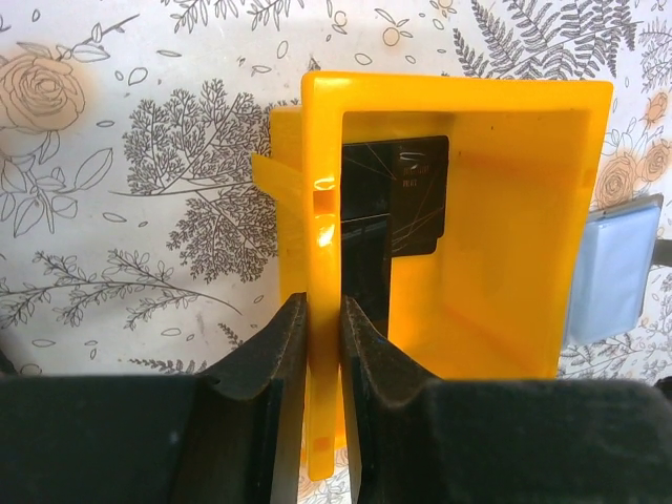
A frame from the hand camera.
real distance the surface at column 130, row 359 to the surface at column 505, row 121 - 201 millimetres
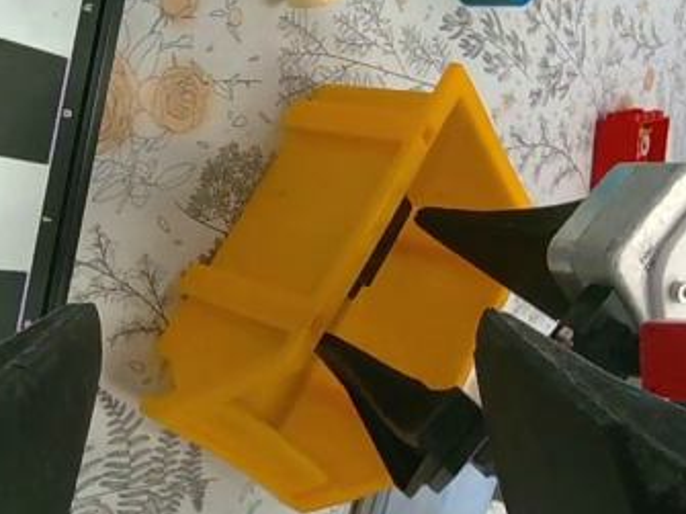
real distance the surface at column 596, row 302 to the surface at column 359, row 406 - 154 millimetres
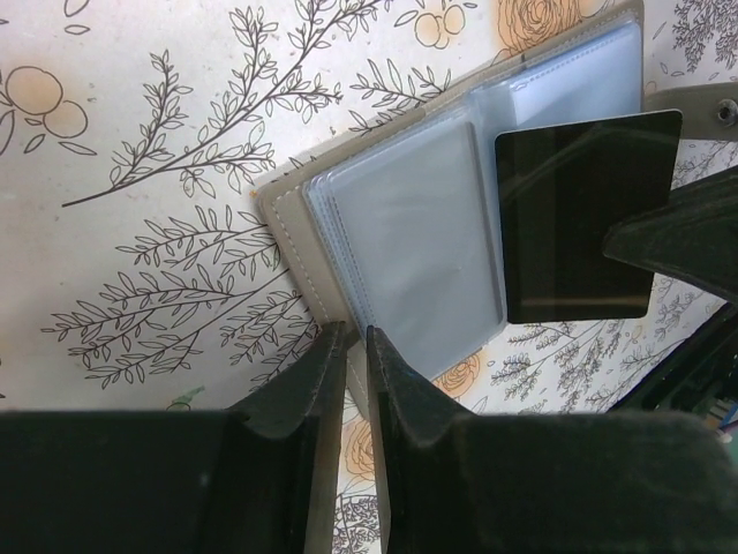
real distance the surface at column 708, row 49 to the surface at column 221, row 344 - 249 millimetres
